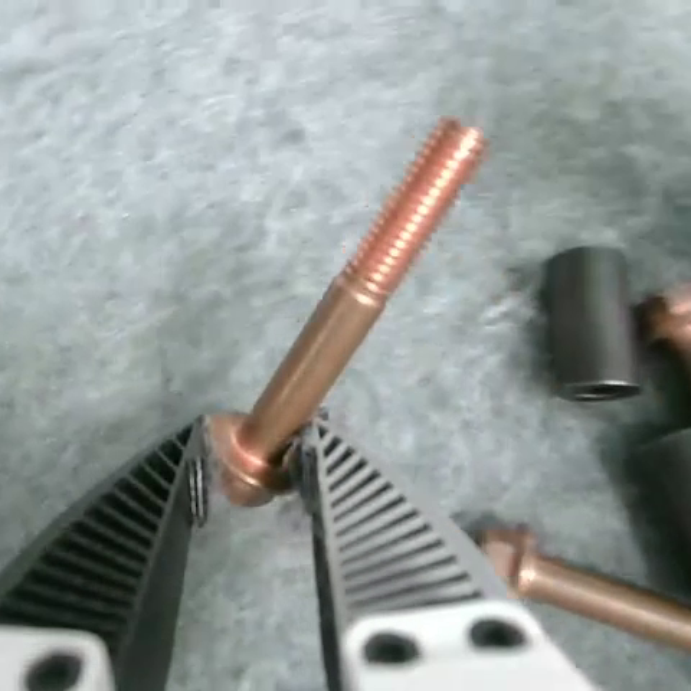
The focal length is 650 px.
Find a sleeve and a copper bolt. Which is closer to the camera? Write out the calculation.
Sleeve: pixel (589, 326), depth ≈ 14.6 cm
Copper bolt: pixel (370, 274), depth ≈ 11.4 cm
Comparison: 11.4 < 14.6
Closer to the camera: copper bolt
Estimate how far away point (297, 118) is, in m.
0.200
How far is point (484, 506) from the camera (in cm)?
15.1
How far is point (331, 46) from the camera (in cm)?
20.6
